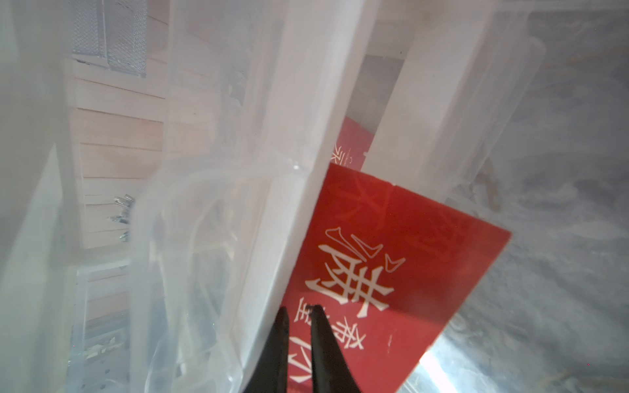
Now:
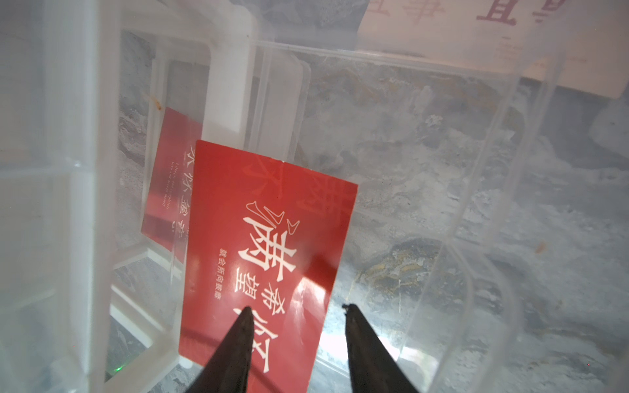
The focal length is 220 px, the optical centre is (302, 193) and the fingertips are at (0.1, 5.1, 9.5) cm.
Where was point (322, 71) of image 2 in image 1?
[567, 51]
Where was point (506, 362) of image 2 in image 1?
out of view
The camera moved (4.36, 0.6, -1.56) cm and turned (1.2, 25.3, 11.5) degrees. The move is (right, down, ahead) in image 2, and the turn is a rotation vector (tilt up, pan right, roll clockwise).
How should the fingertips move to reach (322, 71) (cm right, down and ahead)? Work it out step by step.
In image 1: (567, 51)
Lens distortion: small
Corrected for the turn = (567, 51) rotated by (-1.2, -25.3, -11.5) degrees = (383, 68)
Shift in x = 383 - 322 = 61 px
Pixels from centre = 383 - 302 = 81 px
Depth = (focal length * move right - pixels from centre * move ahead) / shift = (220 * 4.36 - 81 * (-1.56)) / 61 = (959.2 - (-126.36)) / 61 = 1085.56 / 61 = 17.8 cm
Right of the camera ≈ 1.7 cm
Down from the camera ≈ -9.3 cm
From the fingertips = (right, down, depth) - fingertips = (1.7, -9.3, 17.8) - (0.1, 5.1, 9.5) = (1.6, -14.4, 8.3) cm
Between the fingers? no
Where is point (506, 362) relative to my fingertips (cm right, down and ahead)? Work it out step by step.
In image 1: out of view, so can't triangulate
Depth ≈ 14.9 cm
Right of the camera ≈ 13.9 cm
Down from the camera ≈ 10.7 cm
From the fingertips = (right, down, depth) - fingertips = (13.9, 10.7, 14.9) - (0.1, 5.1, 9.5) = (13.8, 5.6, 5.4) cm
Between the fingers? no
